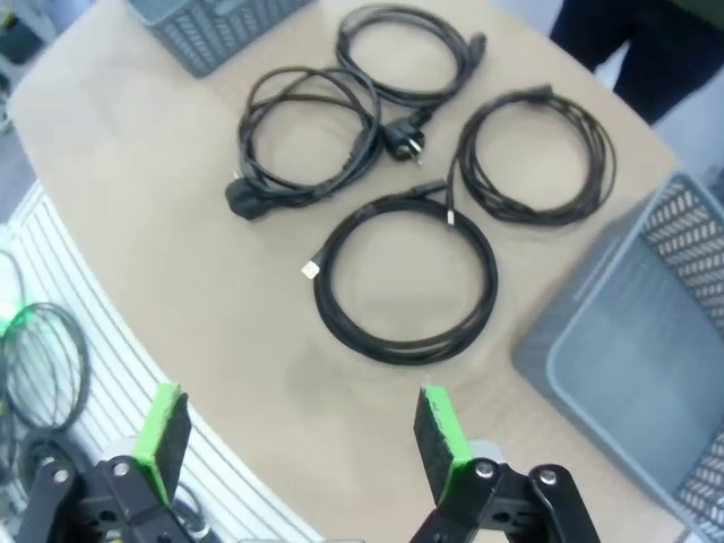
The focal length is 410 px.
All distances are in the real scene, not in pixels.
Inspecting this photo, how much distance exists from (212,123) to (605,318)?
478 millimetres

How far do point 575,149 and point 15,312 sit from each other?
0.93 m

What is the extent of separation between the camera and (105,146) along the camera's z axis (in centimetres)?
44.2

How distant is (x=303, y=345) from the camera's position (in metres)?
0.39

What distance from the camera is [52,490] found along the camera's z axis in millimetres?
68

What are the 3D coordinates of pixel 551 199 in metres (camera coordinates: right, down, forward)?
(0.196, -0.085, 0.391)

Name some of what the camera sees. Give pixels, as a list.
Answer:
- cable [407, 277]

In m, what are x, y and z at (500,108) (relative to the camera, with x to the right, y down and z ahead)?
(0.150, -0.189, 0.404)

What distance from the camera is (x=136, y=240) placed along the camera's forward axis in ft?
1.38

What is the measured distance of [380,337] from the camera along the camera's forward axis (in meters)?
0.38

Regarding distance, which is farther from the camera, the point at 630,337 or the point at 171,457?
the point at 630,337

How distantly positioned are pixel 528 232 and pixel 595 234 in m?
0.08

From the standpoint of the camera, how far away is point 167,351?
400 millimetres

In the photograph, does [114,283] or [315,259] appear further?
[114,283]

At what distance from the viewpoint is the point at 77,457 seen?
530mm

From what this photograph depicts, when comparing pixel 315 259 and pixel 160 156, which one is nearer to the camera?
pixel 315 259

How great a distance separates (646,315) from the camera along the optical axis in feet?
1.19

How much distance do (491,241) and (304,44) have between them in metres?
0.32
